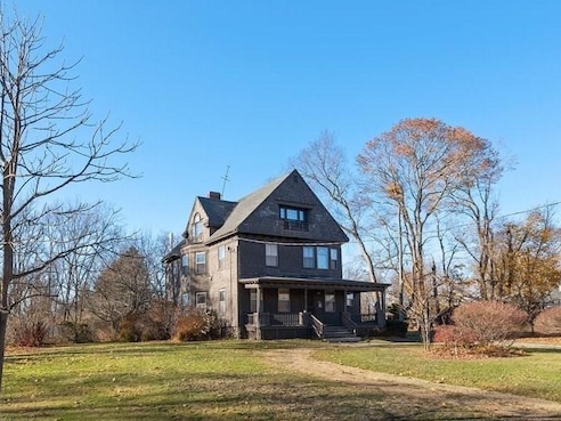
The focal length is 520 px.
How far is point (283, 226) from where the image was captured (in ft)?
111

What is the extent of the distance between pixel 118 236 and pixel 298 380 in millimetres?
6005

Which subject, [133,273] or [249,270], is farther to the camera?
[133,273]

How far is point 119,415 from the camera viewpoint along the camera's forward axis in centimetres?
858

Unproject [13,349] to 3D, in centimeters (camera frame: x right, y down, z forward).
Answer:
(-1338, 697, 2576)

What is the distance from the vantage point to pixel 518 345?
88.5 ft

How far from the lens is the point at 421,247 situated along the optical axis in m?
40.3

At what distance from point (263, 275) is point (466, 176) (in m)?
17.8

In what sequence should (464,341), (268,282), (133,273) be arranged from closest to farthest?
(464,341) → (268,282) → (133,273)

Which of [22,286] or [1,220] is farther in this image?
[22,286]

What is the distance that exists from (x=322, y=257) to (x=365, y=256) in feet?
35.6

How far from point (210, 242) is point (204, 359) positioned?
17782 millimetres

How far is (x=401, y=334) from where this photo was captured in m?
33.0

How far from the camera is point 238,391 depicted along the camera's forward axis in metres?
10.3

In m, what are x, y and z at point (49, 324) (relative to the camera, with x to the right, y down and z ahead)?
(-13.55, 6.70, 30.27)

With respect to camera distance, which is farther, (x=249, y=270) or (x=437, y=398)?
(x=249, y=270)

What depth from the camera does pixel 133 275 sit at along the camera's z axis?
41685 mm

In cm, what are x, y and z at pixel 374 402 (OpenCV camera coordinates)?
(167, 341, 926)

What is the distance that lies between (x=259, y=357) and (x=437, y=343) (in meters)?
8.10

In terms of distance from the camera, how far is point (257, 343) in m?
25.5

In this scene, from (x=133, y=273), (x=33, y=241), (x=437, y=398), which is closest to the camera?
(x=33, y=241)

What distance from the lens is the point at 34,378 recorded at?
13473 millimetres

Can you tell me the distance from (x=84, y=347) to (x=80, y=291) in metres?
18.3
